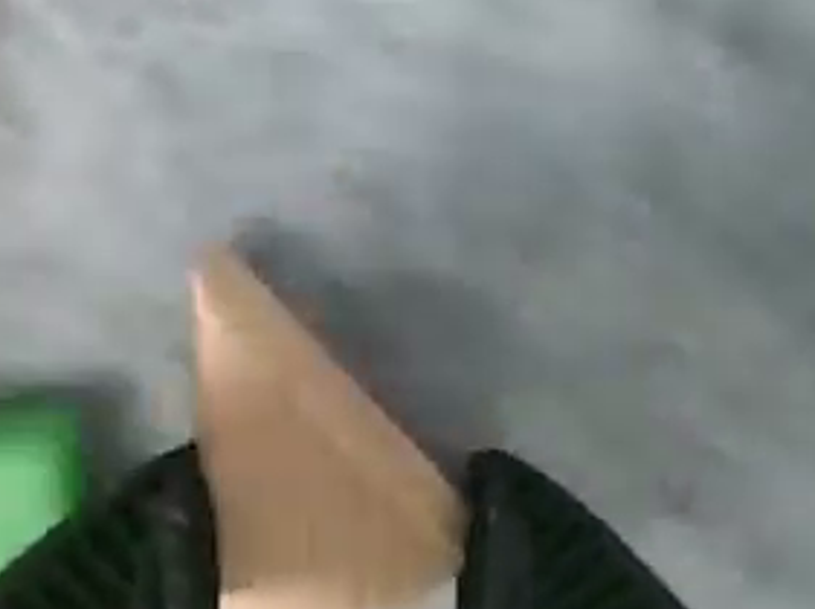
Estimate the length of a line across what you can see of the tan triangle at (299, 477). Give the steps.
Actual size ≈ 2.1 cm
Opposite edges: (209, 481), (441, 471)
Size in pixels = √((441 - 209)² + (481 - 471)²) = 232 px
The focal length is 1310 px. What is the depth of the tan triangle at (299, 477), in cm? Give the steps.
Depth = focal length · actual size / size in pixels = 1310 · 2.1 / 232 = 11.9 cm
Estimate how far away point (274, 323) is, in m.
0.112
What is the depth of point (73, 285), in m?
0.115
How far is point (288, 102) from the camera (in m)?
0.108
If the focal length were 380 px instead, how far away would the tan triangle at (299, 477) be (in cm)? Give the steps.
Depth = focal length · actual size / size in pixels = 380 · 2.1 / 232 = 3.4 cm
